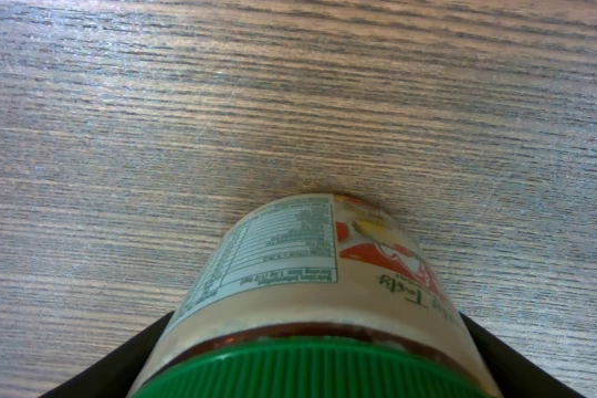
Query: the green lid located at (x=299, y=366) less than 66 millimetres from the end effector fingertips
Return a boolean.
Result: true
